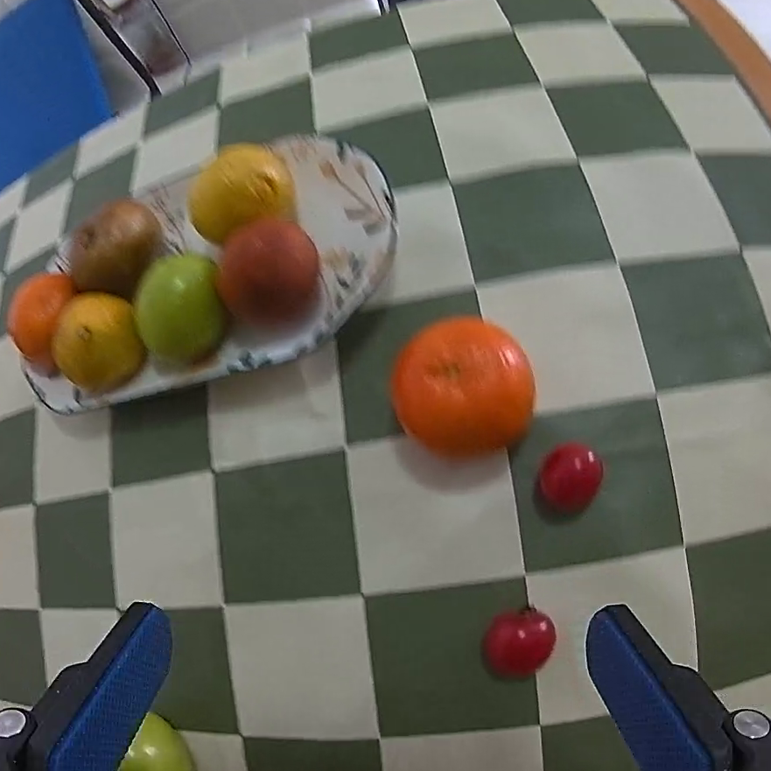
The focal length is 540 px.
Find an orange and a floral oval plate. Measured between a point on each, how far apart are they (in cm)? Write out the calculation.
Orange: at (460, 380), depth ~ 22.0 cm
Floral oval plate: at (344, 190), depth ~ 29.4 cm
Offset across the image ~ 13.9 cm
Depth offset = 29.4 - 22.0 = 7.4 cm
Distance = sqrt(offset across the image**2 + depth offset**2) = sqrt(13.9**2 + 7.4**2) = 15.7 cm
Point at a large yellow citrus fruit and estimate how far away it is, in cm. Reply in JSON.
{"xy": [247, 182], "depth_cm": 25.6}
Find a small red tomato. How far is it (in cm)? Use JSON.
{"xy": [572, 470], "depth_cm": 22.6}
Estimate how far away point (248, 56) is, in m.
0.367
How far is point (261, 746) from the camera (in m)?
0.262
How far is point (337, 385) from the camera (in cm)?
28.6
